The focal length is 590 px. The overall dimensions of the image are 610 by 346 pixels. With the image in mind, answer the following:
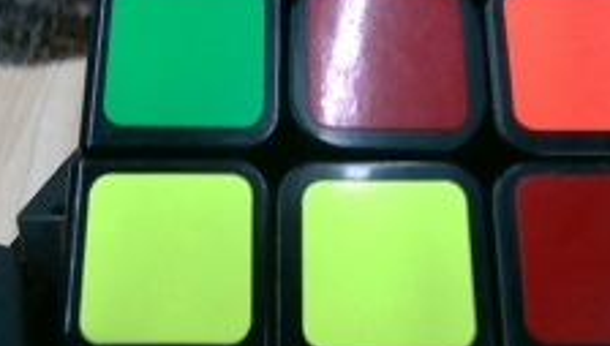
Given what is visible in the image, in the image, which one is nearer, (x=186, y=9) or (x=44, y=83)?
(x=186, y=9)

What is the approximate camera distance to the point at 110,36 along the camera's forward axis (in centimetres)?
7.4

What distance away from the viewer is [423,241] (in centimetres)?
6.9

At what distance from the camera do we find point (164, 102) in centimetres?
7.3

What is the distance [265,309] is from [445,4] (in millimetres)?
44

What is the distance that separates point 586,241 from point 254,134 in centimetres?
4.1

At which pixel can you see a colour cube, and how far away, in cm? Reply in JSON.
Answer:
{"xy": [385, 96], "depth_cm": 7.4}

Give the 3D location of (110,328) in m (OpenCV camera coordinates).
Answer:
(-0.022, 0.018, 0.068)

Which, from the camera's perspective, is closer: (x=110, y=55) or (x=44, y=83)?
(x=110, y=55)

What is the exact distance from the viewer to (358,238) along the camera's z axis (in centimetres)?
6.9

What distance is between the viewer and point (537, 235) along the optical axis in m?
0.070

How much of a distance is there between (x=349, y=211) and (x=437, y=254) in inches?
0.44

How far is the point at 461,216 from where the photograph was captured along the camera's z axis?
70mm

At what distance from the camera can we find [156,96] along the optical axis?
0.240 feet

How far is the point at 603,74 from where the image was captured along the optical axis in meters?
0.075

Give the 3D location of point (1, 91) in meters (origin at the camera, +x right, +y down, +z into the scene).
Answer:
(-0.124, -0.033, 0.238)

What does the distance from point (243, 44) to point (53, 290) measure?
4.0 centimetres

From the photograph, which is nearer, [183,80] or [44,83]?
[183,80]
